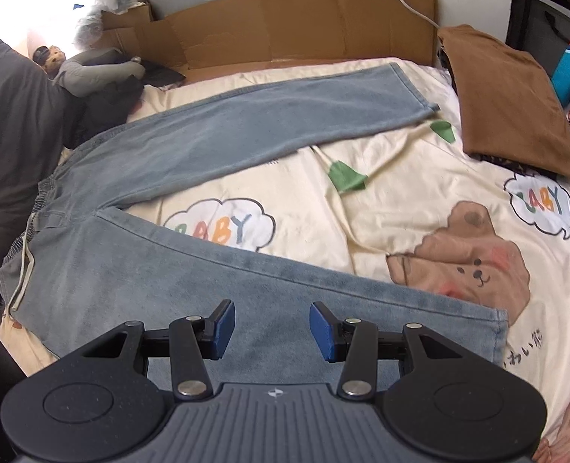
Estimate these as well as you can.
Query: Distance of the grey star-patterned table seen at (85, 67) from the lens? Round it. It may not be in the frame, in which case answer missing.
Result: missing
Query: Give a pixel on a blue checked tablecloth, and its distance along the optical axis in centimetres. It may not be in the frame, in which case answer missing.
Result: missing
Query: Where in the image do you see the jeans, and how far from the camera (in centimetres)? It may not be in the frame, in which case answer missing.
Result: (137, 286), 35 cm
